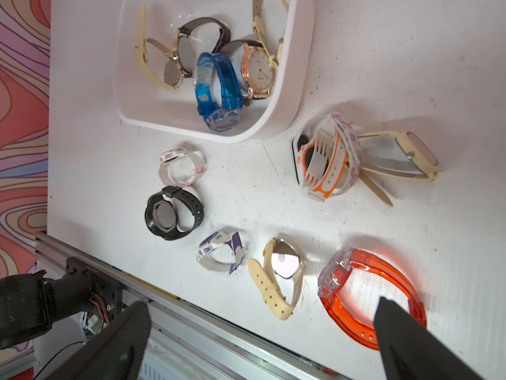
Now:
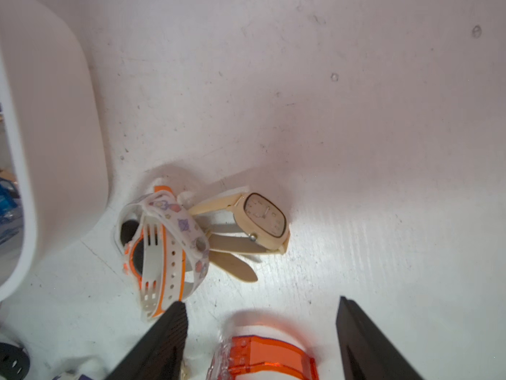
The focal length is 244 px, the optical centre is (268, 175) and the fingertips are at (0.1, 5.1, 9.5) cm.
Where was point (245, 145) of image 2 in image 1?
[416, 97]
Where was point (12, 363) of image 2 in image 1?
[198, 211]
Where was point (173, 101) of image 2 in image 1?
[364, 55]
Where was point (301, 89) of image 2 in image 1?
[488, 55]
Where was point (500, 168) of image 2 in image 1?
out of view
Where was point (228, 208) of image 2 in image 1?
[392, 133]
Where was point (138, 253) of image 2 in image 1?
[309, 153]
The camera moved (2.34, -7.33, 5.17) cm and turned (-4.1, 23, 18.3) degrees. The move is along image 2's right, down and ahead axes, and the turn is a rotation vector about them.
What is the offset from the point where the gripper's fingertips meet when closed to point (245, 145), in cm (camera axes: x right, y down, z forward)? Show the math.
In image 1: (416, 97)
Lens distortion: small
Corrected for the turn = (416, 97) rotated by (4.1, -23, -18.3) degrees = (277, 64)
Shift in y = 64 - 145 = -81 px
Pixels from centre = 64 - 175 = -111 px
Depth = (focal length × move down - pixels from centre × move ahead) / shift = (244 × (-7.33) - (-111) × 5.17) / (-81) = (-1788.52 - (-573.87)) / (-81) = -1214.65 / (-81) = 15.0 cm
Right of the camera ≈ -1.4 cm
Down from the camera ≈ -1.7 cm
Offset = (right, down, depth) - fingertips = (-1.4, -1.7, 15.0) - (0.1, 5.1, 9.5) = (-1.5, -6.8, 5.5) cm
Between the fingers? no
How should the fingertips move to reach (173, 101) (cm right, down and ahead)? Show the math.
In image 1: (364, 55)
Lens distortion: small, but non-square pixels can throw off triangulation
Estimated depth ≈ 15.5 cm
Right of the camera ≈ -6.1 cm
Down from the camera ≈ -4.4 cm
Offset = (right, down, depth) - fingertips = (-6.1, -4.4, 15.5) - (0.1, 5.1, 9.5) = (-6.2, -9.5, 6.0) cm
Between the fingers? no
